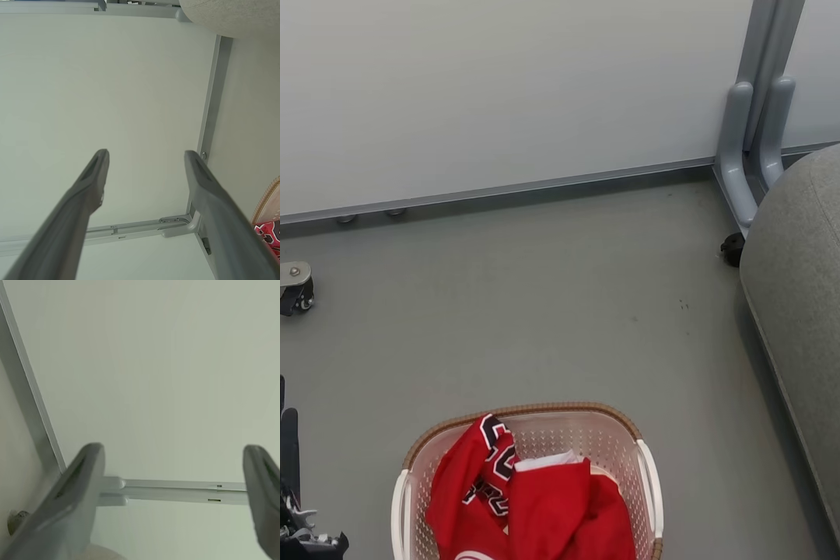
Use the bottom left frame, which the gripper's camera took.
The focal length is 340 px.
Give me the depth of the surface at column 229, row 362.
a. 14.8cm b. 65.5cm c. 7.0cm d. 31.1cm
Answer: b.
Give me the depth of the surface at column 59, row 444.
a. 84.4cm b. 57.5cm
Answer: a.
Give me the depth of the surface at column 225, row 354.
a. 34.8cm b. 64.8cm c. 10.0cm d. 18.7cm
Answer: b.
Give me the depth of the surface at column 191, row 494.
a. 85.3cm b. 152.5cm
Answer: a.
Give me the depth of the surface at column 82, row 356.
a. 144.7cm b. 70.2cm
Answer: b.
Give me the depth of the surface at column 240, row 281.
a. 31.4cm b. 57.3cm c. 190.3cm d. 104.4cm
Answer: b.
